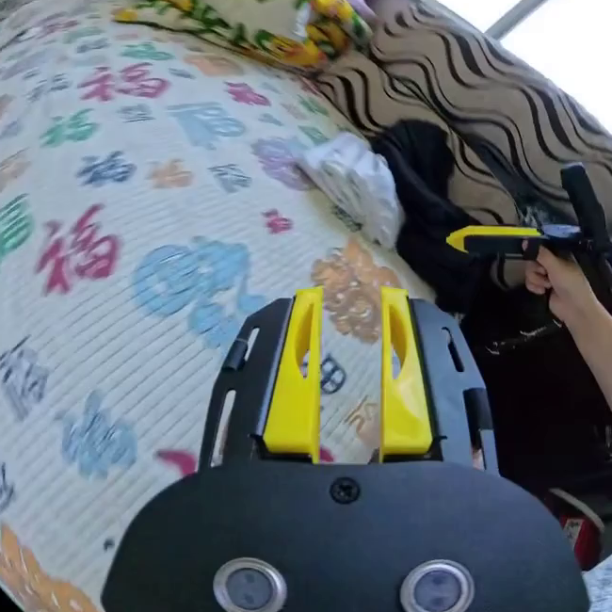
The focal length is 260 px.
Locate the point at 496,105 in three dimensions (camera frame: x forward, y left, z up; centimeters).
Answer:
(44.5, -48.8, 53.5)

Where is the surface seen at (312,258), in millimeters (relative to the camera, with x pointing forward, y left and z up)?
(368, -8, 67)

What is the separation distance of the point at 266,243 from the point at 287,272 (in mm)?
49

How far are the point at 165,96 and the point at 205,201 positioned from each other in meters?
0.295

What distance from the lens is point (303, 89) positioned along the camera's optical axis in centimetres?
66.1

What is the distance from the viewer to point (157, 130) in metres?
0.332

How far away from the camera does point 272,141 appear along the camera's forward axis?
450 mm

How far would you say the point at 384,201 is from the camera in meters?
0.417

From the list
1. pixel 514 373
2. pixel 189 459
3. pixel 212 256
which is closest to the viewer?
pixel 189 459

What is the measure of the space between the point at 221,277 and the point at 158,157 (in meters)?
0.213

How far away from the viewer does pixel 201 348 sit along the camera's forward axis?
254 millimetres

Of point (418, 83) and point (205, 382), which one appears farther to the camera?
point (418, 83)

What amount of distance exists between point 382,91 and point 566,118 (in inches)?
21.41

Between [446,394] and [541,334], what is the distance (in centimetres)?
53.4

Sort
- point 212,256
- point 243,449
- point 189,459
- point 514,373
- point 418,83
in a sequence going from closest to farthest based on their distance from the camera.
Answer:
point 243,449 < point 189,459 < point 212,256 < point 514,373 < point 418,83

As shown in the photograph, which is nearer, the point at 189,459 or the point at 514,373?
the point at 189,459

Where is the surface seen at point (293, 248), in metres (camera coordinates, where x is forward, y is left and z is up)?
(0.362, 0.019, 0.080)

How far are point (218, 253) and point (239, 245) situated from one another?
0.101 ft

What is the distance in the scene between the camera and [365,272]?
40.5 cm

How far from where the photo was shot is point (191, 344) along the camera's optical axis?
251 mm

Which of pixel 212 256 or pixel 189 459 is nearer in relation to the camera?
pixel 189 459

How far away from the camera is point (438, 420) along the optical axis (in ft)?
0.206

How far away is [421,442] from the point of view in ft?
0.195
